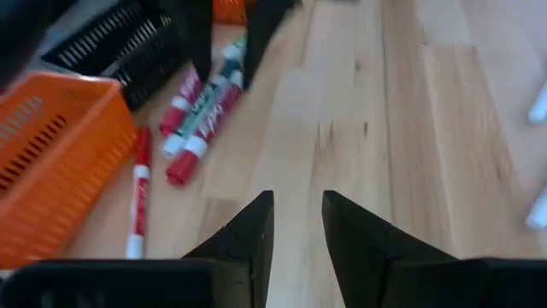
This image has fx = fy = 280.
Operator: vertical distance from gripper axis to the black bin at pixel (119, 47) (end-effector frame)? No need to be exact. Reply in plain English.
Robot: Seen from the wrist camera, the black bin at pixel (119, 47) sits off the gripper axis vertically, at 7 centimeters up.
Operator: In the left-right direction, how far is the lone red marker at pixel (137, 193) from the fingers? No need to be exact. Reply in plain English.
Robot: Measured sideways from the fingers, the position of the lone red marker at pixel (137, 193) is 12 centimeters left.
Operator: What lateral offset do the fingertips have to make up to be aligned with the black bin at pixel (119, 47)? No need to be exact. Reply in plain English.
Robot: Seen from the wrist camera, the black bin at pixel (119, 47) is offset from the fingertips by 20 centimeters left.
Operator: Depth of the black bin at pixel (119, 47) from the viewer? No need to be exact. Reply in plain English.
Robot: The depth of the black bin at pixel (119, 47) is 34 centimeters.
